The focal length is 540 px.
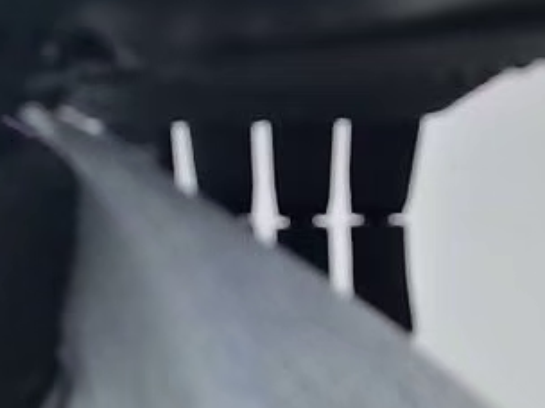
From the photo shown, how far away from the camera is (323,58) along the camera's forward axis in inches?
2.71

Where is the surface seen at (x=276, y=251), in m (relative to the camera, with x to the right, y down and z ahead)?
(0.001, 0.007, 0.077)

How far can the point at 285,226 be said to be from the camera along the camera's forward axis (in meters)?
0.119

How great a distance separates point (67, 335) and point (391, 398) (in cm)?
4.5

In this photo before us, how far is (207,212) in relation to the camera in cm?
7.7

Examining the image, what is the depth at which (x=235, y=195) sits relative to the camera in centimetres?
11.1

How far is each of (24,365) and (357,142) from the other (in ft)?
0.237

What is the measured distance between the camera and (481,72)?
0.077 meters

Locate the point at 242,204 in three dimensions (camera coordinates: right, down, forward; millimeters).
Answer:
(-6, 0, 107)

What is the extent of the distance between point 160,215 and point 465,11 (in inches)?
1.80

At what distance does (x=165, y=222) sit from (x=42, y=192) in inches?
0.62

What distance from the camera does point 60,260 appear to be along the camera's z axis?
7.2 cm

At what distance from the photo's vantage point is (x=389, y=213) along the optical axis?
12.2cm

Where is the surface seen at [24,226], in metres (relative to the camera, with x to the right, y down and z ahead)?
(-0.030, 0.003, 0.065)

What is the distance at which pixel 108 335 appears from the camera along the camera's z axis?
0.073 meters

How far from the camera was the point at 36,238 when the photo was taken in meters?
0.068
